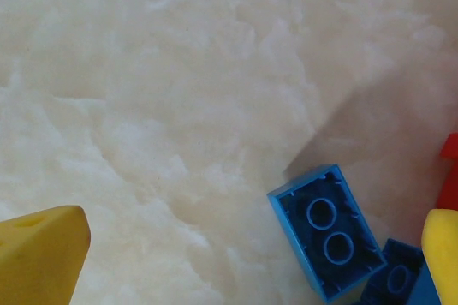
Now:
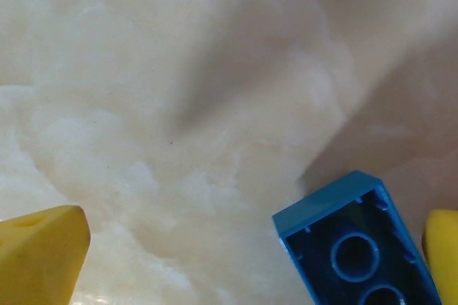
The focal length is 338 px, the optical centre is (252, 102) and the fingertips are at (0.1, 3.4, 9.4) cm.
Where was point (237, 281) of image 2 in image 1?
[240, 242]
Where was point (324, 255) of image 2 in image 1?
[302, 213]
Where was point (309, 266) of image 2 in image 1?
[293, 219]
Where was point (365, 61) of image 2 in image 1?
[328, 95]
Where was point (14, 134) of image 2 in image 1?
[89, 133]
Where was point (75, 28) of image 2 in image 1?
[137, 62]
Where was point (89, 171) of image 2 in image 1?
[140, 161]
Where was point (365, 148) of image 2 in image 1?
[327, 152]
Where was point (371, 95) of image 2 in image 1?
[332, 117]
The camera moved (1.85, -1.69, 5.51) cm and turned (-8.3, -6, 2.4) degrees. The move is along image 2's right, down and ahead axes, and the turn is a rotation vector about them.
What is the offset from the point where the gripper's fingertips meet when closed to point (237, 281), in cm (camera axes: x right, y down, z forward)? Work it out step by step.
Same point in image 1: (240, 242)
Lens distortion: small
With the camera's turn undone = (240, 242) rotated by (8.3, 6, -2.4) degrees = (280, 187)
Parallax in y = 187 - 281 = -94 px
Pixels from centre = 187 - 102 = 85 px
Depth = (focal length × move down - pixels from centre × move ahead) / parallax = (338 × (-1.69) - 85 × 5.51) / (-94) = (-571.22 - 468.35) / (-94) = -1039.57 / (-94) = 11.1 cm
Right of the camera = (x - centre x) × depth / focal length = (237 - 252) × 11.1 / 338 = -0.5 cm
Down from the camera = (y - centre y) × depth / focal length = (281 - 102) × 11.1 / 338 = 5.9 cm
From the fingertips = (right, down, depth) - fingertips = (-0.5, 5.9, 11.1) - (0.1, 3.4, 9.4) = (-0.6, 2.5, 1.7) cm
Would the fingertips close on that exact spot? no
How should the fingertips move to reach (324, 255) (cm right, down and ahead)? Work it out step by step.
Same point in image 1: (302, 213)
Lens distortion: small
With the camera's turn undone = (302, 213) rotated by (8.3, 6, -2.4) degrees = (340, 160)
Parallax in y = 160 - 255 = -95 px
Pixels from centre = 160 - 102 = 58 px
Depth = (focal length × move down - pixels from centre × move ahead) / parallax = (338 × (-1.69) - 58 × 5.51) / (-95) = (-571.22 - 319.58) / (-95) = -890.8 / (-95) = 9.4 cm
Right of the camera = (x - centre x) × depth / focal length = (324 - 252) × 9.4 / 338 = 2.0 cm
Down from the camera = (y - centre y) × depth / focal length = (255 - 102) × 9.4 / 338 = 4.3 cm
From the fingertips = (right, down, depth) - fingertips = (2.0, 4.3, 9.4) - (0.1, 3.4, 9.4) = (1.9, 0.9, 0.0) cm
Would the fingertips close on that exact spot? yes
